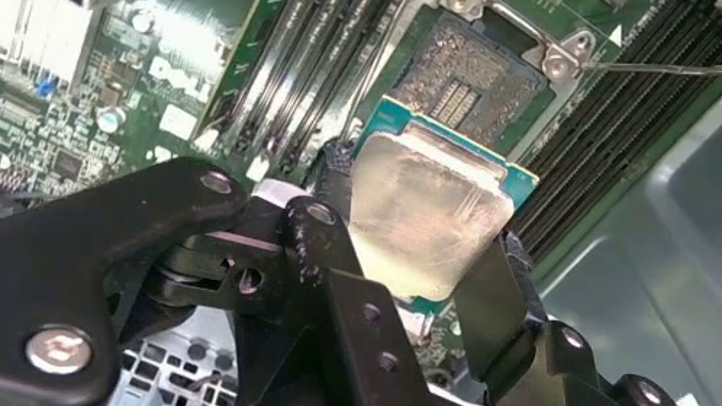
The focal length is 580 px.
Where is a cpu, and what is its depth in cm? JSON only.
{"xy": [437, 213], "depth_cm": 14.5}
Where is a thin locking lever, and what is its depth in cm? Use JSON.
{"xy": [670, 70], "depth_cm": 22.6}
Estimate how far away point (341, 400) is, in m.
0.07
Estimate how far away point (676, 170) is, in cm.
24.4
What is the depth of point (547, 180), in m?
0.26
